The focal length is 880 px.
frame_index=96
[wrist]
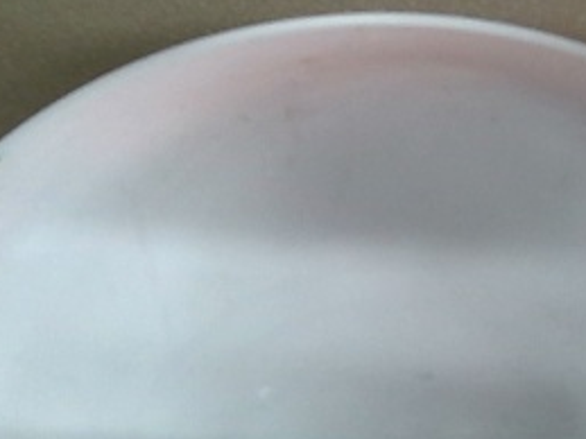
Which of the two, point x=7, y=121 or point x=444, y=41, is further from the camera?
point x=7, y=121
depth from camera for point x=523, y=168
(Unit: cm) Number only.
13.7
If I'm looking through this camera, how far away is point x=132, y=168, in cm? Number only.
14.5
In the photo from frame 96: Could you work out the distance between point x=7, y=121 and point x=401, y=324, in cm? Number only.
7.3
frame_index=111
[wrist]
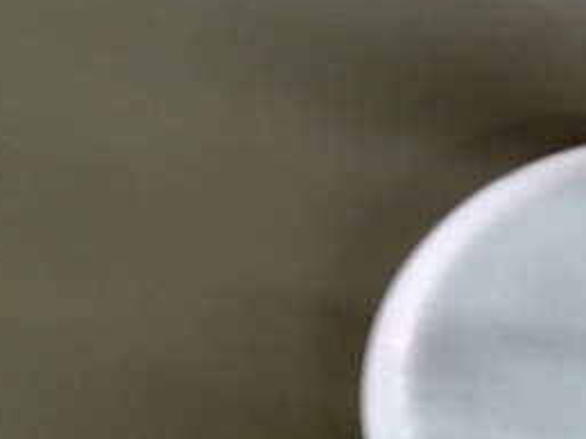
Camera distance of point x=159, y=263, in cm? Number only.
31.4
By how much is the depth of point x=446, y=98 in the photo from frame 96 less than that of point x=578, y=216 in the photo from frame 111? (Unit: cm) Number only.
13.3
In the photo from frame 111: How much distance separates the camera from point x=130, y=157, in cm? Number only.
30.5
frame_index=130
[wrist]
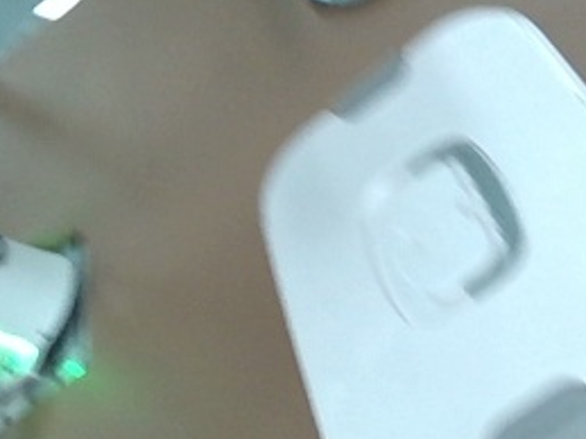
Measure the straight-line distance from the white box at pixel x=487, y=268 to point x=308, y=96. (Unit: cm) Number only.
48.8
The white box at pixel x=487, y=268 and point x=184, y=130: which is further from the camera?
point x=184, y=130
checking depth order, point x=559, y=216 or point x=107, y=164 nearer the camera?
point x=559, y=216
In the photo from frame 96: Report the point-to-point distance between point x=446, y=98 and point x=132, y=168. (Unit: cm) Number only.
5.1
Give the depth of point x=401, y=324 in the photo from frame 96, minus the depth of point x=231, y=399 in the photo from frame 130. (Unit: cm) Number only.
-64.7
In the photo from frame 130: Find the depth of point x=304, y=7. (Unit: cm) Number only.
105.3
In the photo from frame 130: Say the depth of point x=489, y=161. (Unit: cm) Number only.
54.7
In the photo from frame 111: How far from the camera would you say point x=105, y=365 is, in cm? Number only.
33.2
